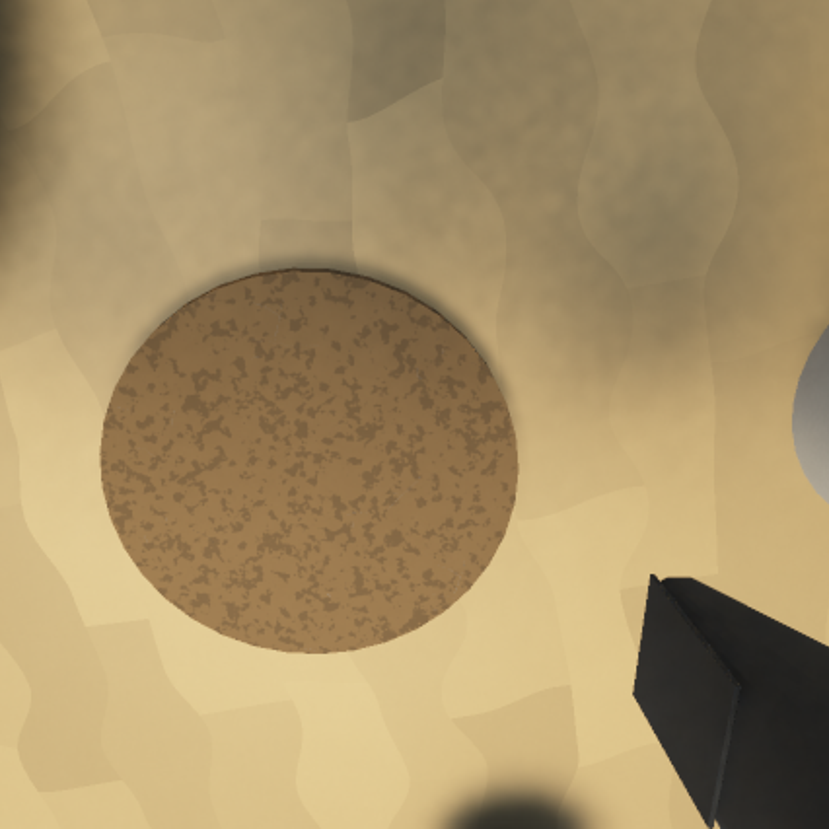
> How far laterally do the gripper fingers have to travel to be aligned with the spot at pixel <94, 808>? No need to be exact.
That's 5 cm left.
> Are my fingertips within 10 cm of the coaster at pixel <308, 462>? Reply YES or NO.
YES
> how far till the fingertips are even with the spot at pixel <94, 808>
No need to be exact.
7 cm ahead.
